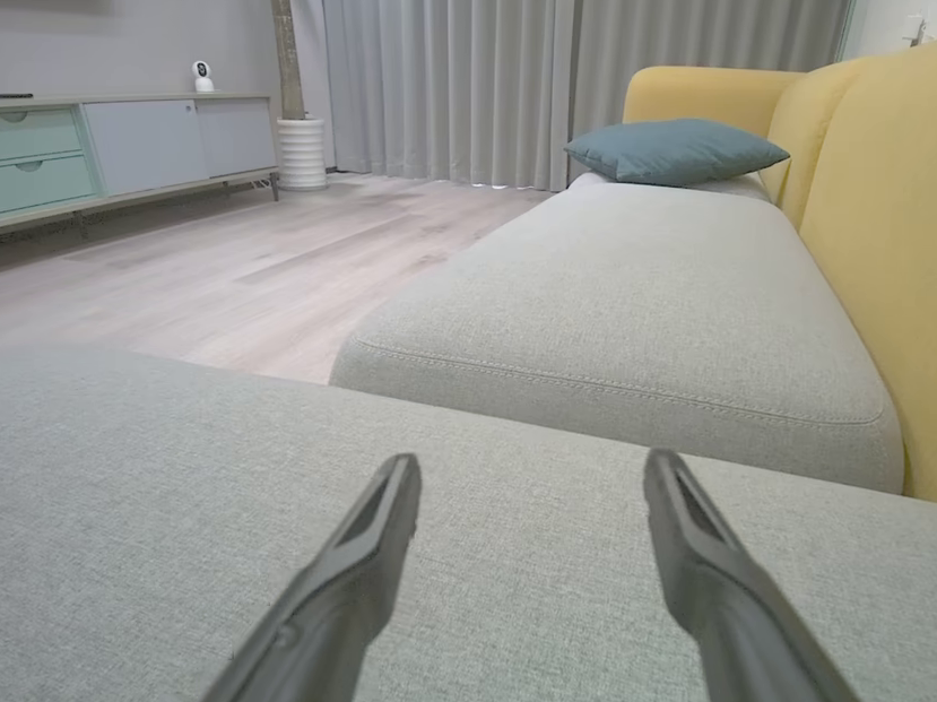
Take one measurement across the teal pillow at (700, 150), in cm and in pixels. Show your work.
Actual span: about 51.8 cm
Endpoints: (579, 161), (772, 144)
Apparent span = sqrt((772 - 579)^2 + (161 - 144)^2) = 194 px
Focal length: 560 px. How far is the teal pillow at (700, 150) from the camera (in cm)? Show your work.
Depth = focal length * actual span / apparent span = 560 * 51.8 / 194 = 149.5 cm
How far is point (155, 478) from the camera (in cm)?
28.3
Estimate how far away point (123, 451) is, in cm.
30.4
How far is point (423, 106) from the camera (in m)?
3.476
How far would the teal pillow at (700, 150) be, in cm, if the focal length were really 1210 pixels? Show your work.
Depth = focal length * actual span / apparent span = 1210 * 51.8 / 194 = 323.1 cm
